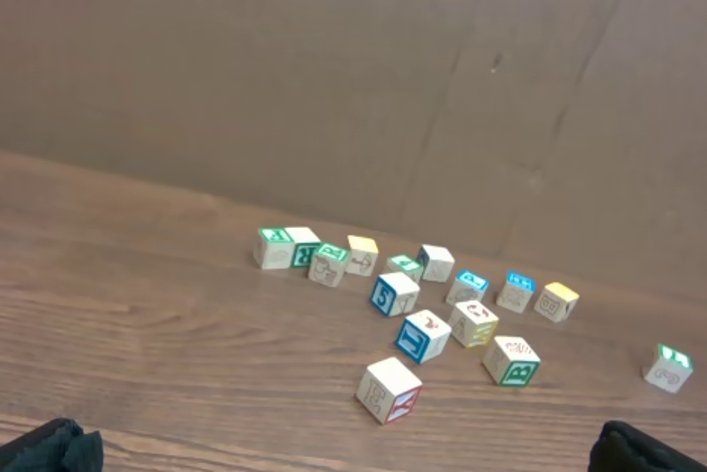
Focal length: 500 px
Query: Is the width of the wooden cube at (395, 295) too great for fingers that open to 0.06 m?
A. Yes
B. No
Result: B.
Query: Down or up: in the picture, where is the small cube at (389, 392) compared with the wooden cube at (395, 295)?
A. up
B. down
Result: B.
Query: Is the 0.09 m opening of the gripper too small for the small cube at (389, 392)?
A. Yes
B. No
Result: B.
